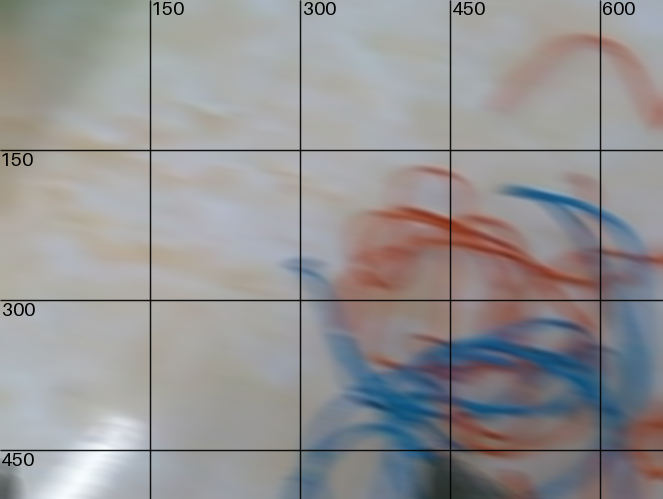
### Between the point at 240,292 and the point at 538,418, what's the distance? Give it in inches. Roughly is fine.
4in

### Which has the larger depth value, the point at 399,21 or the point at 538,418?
The point at 399,21

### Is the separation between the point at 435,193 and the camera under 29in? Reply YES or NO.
YES

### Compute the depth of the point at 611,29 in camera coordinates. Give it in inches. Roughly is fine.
12in

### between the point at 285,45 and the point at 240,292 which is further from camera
The point at 285,45

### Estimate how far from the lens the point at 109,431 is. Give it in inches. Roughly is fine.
11in

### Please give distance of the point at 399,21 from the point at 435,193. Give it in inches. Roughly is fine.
3in

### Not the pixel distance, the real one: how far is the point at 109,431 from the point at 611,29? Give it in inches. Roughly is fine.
8in

